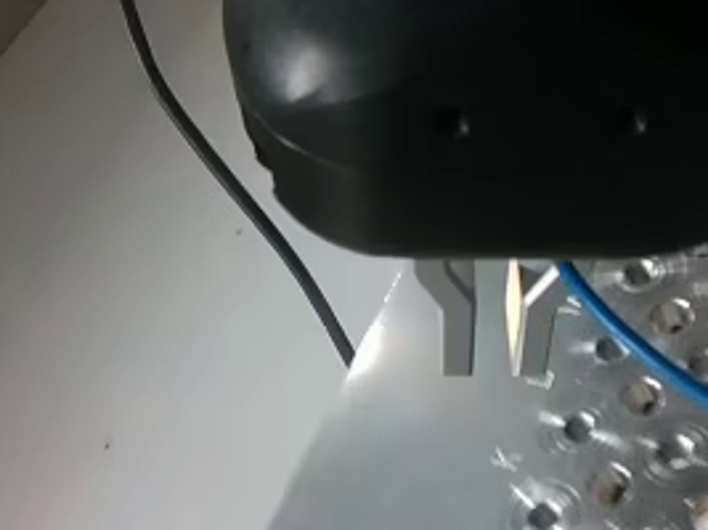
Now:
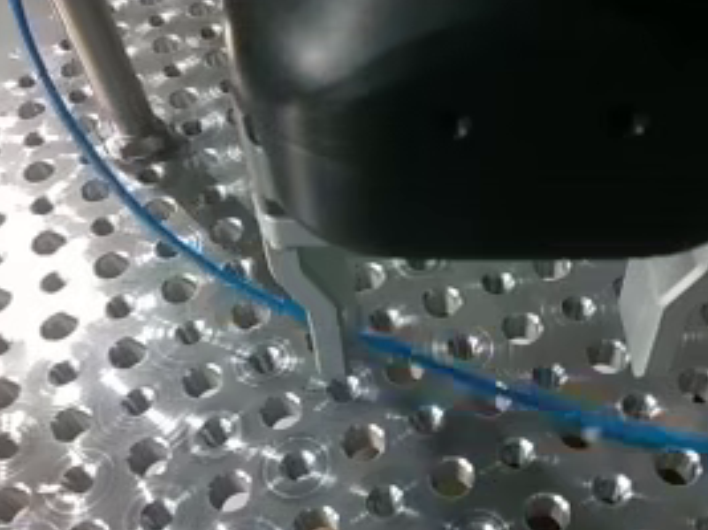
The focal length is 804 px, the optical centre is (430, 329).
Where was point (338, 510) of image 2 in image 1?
out of view
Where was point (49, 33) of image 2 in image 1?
out of view
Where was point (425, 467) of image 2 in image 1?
out of view
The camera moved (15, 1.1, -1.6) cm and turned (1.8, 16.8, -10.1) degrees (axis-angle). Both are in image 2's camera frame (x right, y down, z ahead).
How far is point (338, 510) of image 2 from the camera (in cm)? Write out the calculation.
Same point in image 1: out of view, so can't triangulate
Depth ≈ 16.1 cm
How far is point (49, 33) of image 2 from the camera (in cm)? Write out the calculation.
Same point in image 1: out of view, so can't triangulate
Depth ≈ 26.1 cm
